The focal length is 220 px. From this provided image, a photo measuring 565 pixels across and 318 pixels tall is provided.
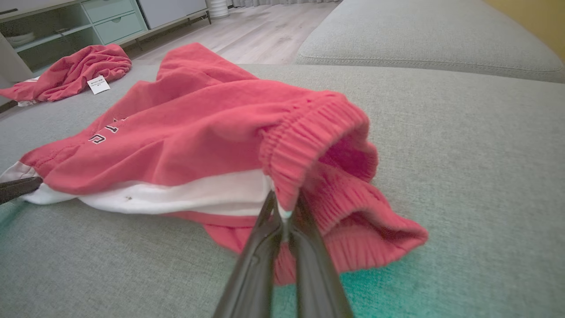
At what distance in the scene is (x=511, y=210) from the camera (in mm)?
123

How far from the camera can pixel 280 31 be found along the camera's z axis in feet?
6.54

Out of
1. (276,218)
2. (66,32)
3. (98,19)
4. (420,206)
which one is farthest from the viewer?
(98,19)

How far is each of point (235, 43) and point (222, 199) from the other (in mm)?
2135

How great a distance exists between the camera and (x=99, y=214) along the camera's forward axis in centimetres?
16.0

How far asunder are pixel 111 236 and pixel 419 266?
19.1cm

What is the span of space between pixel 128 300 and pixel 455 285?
0.17 m

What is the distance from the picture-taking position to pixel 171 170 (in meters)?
0.14

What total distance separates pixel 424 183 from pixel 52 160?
0.30 m

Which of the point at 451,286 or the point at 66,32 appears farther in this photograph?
the point at 66,32

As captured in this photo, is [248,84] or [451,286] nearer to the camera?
[451,286]

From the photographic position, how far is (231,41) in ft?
6.31

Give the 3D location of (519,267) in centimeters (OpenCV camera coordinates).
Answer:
(12.0, 4.6, 10.3)

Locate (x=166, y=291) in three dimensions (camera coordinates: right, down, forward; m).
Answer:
(-0.065, 0.064, 0.119)

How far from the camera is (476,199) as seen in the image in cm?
13.0

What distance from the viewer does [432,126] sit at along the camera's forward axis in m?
0.18

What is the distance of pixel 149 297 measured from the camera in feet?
0.39
